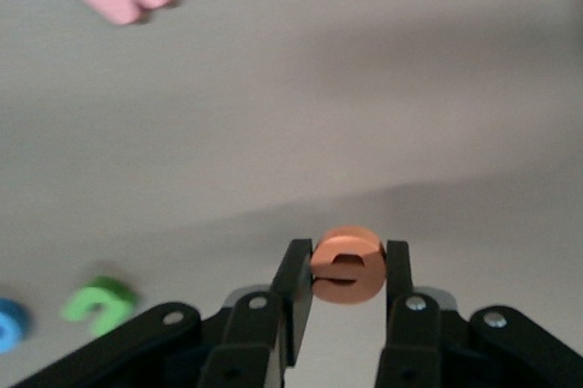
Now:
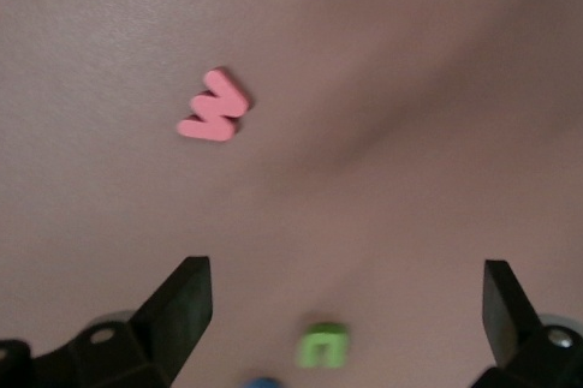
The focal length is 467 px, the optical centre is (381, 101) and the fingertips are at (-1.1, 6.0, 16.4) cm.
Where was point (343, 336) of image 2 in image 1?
[127, 306]
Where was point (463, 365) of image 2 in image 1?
out of view
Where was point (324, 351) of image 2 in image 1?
[98, 311]
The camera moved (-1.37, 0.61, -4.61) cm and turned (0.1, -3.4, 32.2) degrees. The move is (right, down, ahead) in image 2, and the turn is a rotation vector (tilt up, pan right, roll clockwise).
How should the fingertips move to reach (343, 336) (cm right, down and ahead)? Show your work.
Same point in image 1: (127, 306)
Lens distortion: small
Corrected for the turn = (127, 306) rotated by (-0.1, 3.4, -32.2) degrees = (304, 397)
Parallax in y = 397 − 336 = 61 px
Pixels from centre = 397 − 101 = 296 px
Depth = (focal length × move down − pixels from centre × move ahead) ÷ parallax = (467 × 0.61 − 296 × (-4.61)) ÷ 61 = (284.87 − (-1364.56)) ÷ 61 = 1649.43 ÷ 61 = 27.0 cm
Right of the camera ≈ -2.2 cm
Down from the camera ≈ 13.8 cm
Offset = (right, down, depth) − fingertips = (-2.2, 13.8, 27.0) − (-1.1, 6.0, 16.4) = (-1.1, 7.8, 10.6) cm
Is that point where the fingertips would close? no
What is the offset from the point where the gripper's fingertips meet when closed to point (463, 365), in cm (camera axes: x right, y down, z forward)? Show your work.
Same point in image 1: out of view, so can't triangulate
Estimated depth ≈ 28.5 cm
Right of the camera ≈ 5.0 cm
Down from the camera ≈ 16.3 cm
Offset = (right, down, depth) − fingertips = (5.0, 16.3, 28.5) − (-1.1, 6.0, 16.4) = (6.1, 10.3, 12.1) cm
Is that point where the fingertips would close? no
